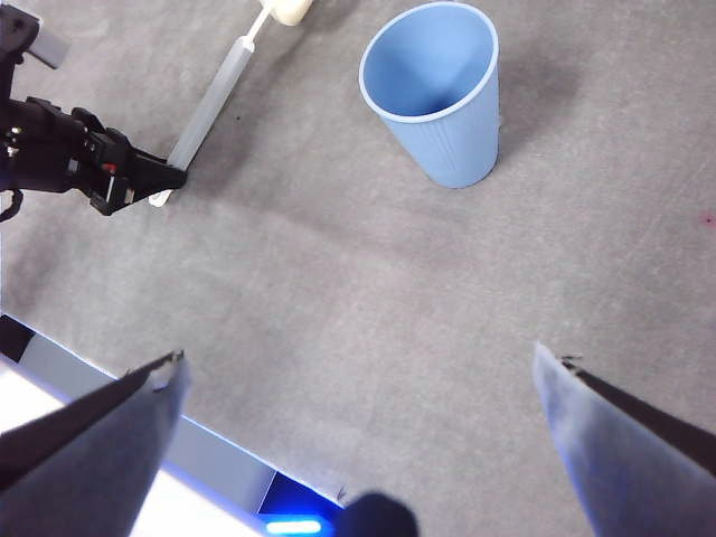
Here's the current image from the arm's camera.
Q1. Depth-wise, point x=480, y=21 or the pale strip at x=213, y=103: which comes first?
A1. point x=480, y=21

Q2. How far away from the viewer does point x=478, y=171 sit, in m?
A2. 0.361

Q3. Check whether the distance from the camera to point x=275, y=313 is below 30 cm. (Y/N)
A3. N

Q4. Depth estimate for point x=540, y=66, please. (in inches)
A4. 15.4

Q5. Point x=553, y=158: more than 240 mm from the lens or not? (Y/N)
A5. Y

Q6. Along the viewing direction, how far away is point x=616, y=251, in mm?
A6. 330

